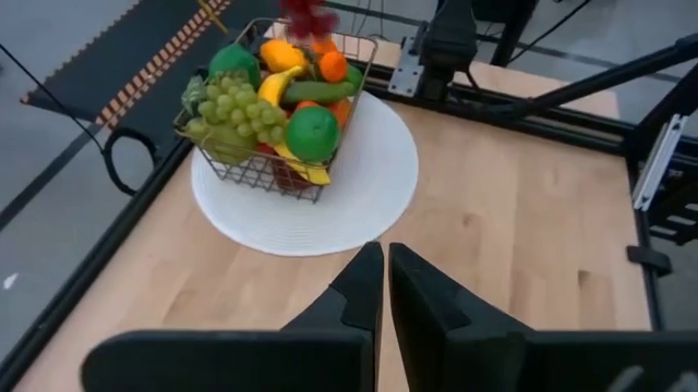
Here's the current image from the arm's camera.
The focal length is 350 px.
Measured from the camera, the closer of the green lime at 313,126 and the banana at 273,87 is the green lime.
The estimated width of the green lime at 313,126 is 63 millimetres.
